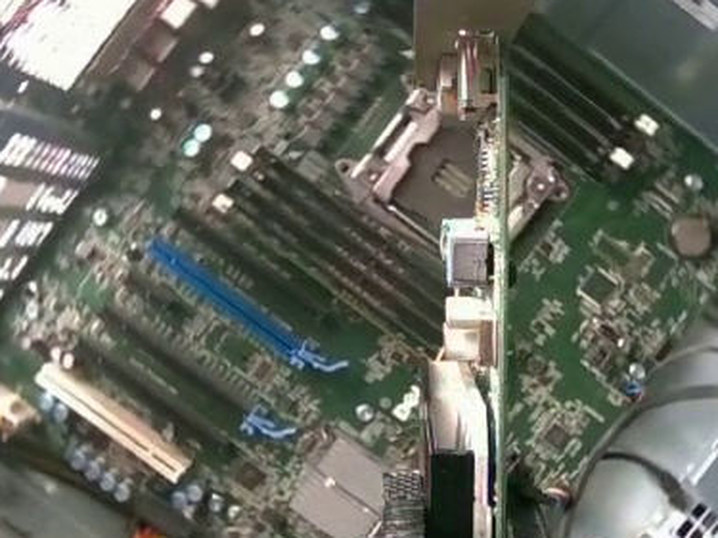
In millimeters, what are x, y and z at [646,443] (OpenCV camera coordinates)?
(151, 92, 385)

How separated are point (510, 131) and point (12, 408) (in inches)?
11.11

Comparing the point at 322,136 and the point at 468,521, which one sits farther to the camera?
the point at 322,136

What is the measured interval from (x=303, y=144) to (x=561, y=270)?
0.477ft

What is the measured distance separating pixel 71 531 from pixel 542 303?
250mm

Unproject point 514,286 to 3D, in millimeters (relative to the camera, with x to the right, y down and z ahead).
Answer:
(79, 9, 379)

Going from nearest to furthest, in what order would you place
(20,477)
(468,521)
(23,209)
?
(468,521), (23,209), (20,477)

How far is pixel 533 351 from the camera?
380mm

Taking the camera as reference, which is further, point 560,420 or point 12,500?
point 560,420

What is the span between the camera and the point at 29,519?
1.146ft

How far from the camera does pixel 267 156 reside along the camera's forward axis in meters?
0.376

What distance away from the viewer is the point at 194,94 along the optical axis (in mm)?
382

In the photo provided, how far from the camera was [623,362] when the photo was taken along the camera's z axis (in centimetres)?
37.7

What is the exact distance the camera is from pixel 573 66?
37.2 centimetres

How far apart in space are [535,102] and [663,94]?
0.062 metres

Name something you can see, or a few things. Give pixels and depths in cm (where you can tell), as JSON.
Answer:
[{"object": "gpu", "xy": [464, 353]}, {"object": "motherboard", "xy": [619, 278], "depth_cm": 37.6}]

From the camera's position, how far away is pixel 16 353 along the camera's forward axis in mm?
395

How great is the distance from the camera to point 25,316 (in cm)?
39.5
